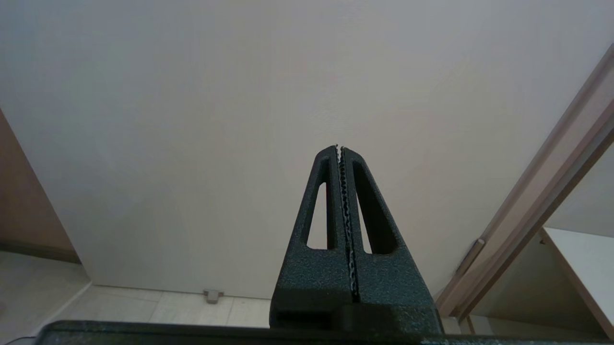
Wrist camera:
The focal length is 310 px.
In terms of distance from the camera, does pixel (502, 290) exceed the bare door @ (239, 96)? yes
